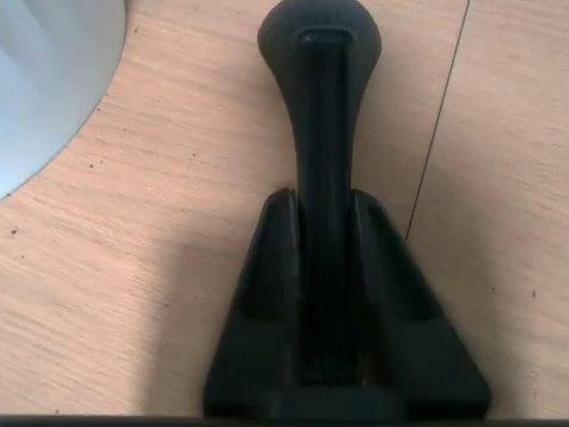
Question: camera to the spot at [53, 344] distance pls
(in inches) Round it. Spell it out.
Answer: Six inches.

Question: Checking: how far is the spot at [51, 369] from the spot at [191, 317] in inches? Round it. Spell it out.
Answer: Two inches.

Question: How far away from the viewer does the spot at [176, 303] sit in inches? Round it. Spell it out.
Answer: Six inches.

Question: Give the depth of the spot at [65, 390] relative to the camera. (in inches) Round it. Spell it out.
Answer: Five inches.

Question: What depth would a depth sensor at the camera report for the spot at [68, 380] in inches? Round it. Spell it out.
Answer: Six inches.

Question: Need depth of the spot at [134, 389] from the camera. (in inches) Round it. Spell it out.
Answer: Six inches.

